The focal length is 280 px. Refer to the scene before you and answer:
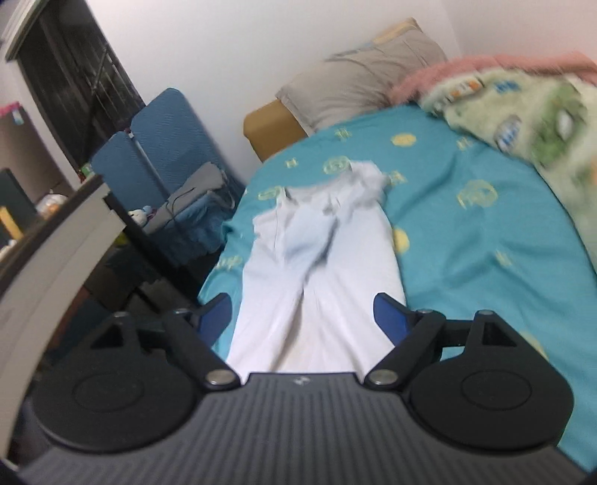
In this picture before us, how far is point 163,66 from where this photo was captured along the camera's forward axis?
1110 millimetres

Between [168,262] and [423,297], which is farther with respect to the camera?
[168,262]

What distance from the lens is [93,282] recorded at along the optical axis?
1238 millimetres

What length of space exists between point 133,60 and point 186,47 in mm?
332

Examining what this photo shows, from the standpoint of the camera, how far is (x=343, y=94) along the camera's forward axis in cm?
96.0

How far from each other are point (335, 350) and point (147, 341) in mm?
267

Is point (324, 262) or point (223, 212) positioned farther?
point (223, 212)

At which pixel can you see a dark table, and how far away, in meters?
[75, 209], 0.596 meters

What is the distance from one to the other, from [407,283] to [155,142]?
1442mm

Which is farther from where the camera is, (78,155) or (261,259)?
(78,155)

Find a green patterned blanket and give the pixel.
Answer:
(530,112)

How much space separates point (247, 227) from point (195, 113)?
36.61 inches

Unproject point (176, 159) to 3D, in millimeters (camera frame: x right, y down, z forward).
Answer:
(-684, -390, 1352)

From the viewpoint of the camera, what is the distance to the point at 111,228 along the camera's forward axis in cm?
73.2

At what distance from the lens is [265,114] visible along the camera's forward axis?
3.798ft

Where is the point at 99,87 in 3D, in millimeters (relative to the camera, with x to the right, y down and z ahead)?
(-1278, -905, 1210)

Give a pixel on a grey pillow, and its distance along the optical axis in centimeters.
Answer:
[358,71], 93.3 centimeters

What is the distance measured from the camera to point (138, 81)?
1.141 metres

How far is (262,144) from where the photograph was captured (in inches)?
46.97

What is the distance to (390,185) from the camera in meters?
0.564
